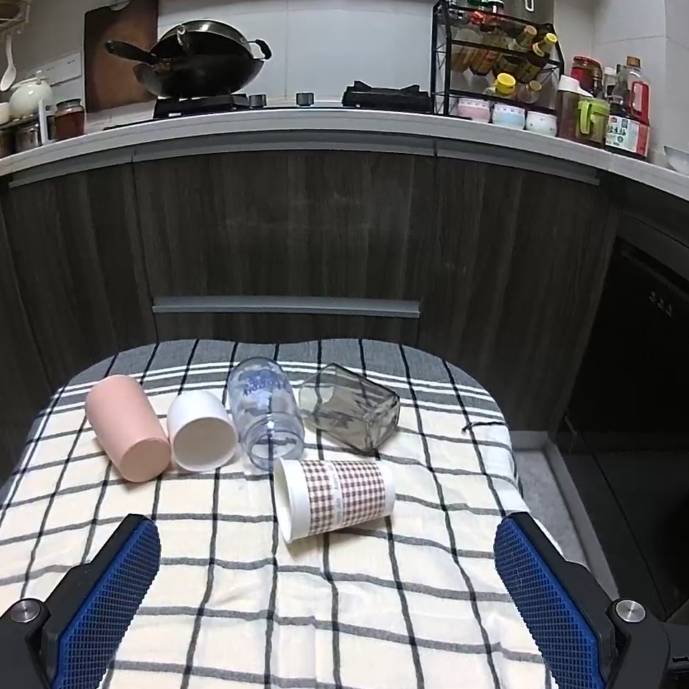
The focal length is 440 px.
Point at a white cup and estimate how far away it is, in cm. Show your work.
Location: (201, 433)
Edge pixels: (195, 391), (208, 471)
Apparent size = sqrt((208 - 195)^2 + (471 - 391)^2) = 81 px
Physical size: about 8.4 cm
Distance = focal length * physical size / apparent size = 440 * 8.4 / 81 = 45.6 cm
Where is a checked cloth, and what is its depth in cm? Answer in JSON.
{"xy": [320, 656], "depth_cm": 28.1}
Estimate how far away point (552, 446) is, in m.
1.070
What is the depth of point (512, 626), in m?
0.290
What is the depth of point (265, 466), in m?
0.437
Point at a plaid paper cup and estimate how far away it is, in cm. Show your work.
Location: (334, 497)
Edge pixels: (331, 460), (339, 531)
Apparent size = sqrt((339 - 331)^2 + (531 - 460)^2) = 71 px
Physical size: about 5.9 cm
Distance = focal length * physical size / apparent size = 440 * 5.9 / 71 = 36.6 cm
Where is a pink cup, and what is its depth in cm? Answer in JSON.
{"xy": [126, 430], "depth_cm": 39.9}
